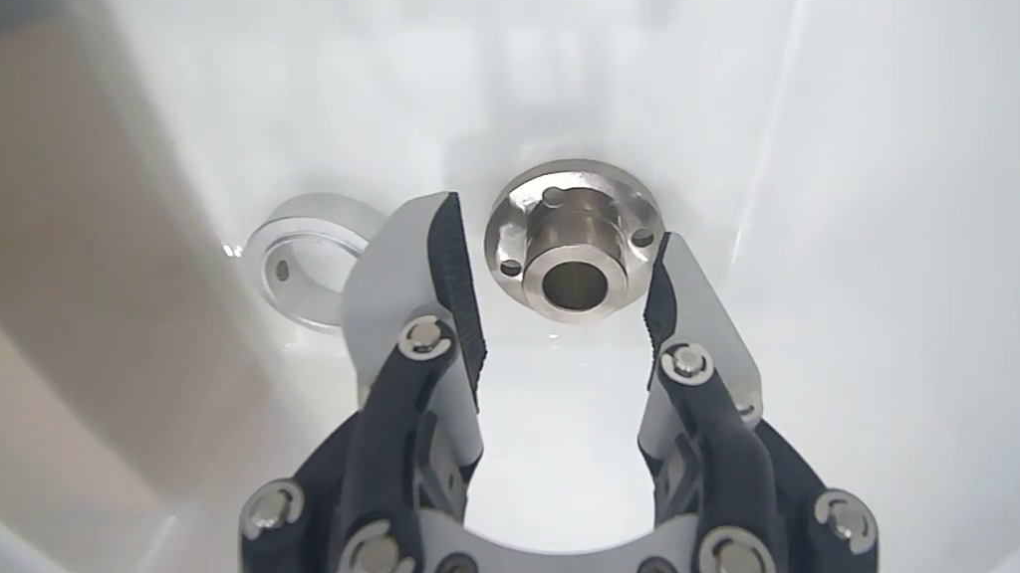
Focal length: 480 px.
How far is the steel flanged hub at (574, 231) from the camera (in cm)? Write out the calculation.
Real size ≈ 4.6 cm
Edges: (548, 318), (596, 162)
Apparent size = √((596 - 548)² + (318 - 162)²) = 163 px
Depth = focal length × real size / apparent size = 480 × 4.6 / 163 = 13.5 cm
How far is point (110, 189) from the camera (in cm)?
11.9
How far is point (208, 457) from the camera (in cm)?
15.2
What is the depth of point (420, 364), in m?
0.081
